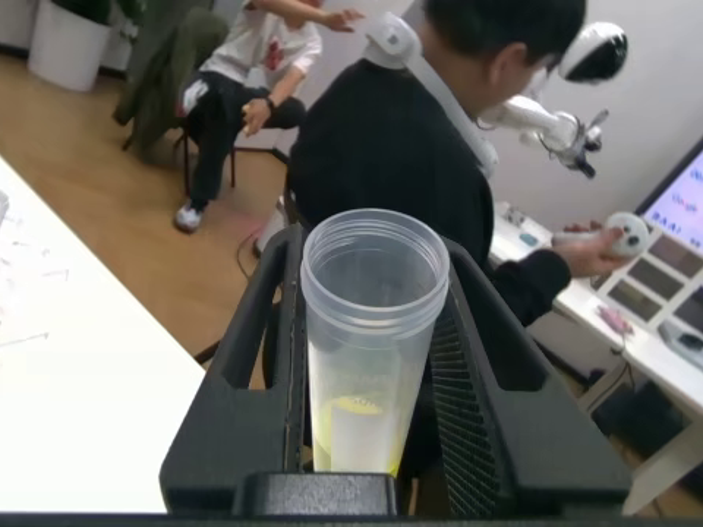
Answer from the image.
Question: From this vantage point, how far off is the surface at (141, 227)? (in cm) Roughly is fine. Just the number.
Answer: 187

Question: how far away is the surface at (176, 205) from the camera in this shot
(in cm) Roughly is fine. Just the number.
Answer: 216

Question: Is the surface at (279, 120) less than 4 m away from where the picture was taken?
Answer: yes

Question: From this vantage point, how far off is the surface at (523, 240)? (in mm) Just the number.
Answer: 1758

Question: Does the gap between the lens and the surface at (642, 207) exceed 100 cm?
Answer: yes

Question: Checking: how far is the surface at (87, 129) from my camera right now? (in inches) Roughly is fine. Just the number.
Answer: 92

